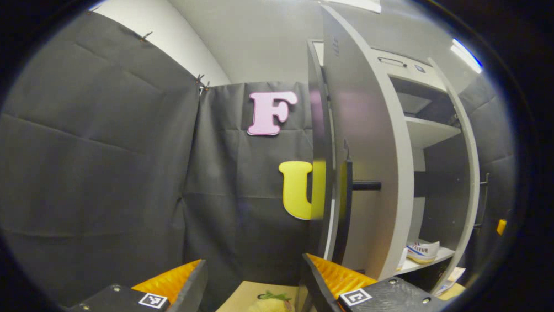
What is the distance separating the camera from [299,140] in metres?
1.111

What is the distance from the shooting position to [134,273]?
1.401 ft

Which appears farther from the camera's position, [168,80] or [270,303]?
[168,80]

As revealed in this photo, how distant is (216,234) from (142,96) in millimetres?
987

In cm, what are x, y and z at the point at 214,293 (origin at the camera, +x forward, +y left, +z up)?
(72.5, 34.8, -96.4)

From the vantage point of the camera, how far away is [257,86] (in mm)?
1295

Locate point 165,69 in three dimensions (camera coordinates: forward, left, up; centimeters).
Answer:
(85.1, 68.5, 66.7)

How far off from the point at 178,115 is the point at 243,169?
0.592 meters

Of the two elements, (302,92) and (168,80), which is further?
(302,92)

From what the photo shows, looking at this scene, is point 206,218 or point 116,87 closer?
point 116,87

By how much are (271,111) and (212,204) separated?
794 millimetres

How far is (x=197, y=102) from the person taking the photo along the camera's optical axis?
4.024ft

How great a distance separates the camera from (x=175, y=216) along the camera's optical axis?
0.843 meters

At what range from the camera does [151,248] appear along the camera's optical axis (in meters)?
0.595

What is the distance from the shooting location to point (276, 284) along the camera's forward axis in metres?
0.781

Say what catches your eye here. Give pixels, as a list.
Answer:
- grey shoe cabinet (429, 131)

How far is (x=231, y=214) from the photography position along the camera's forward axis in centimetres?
93.2

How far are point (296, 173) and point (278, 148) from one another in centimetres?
21.2
